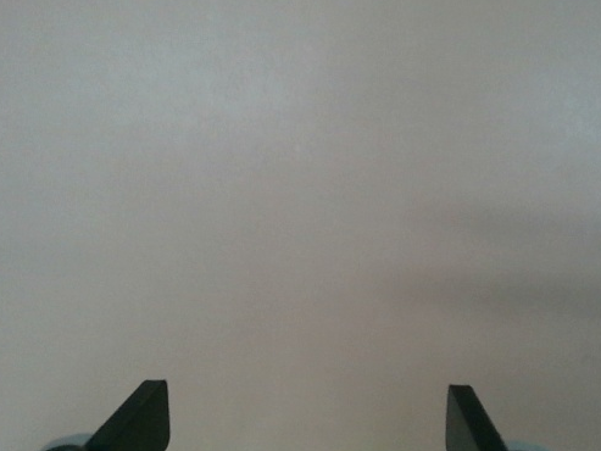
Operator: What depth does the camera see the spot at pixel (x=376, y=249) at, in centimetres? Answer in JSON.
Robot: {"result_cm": 61.2}
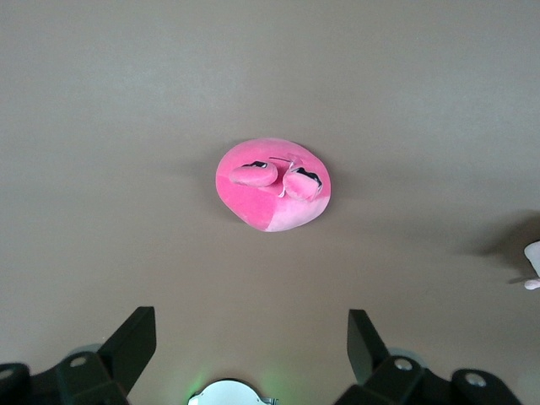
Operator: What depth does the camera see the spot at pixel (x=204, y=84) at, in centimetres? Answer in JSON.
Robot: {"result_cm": 55.6}
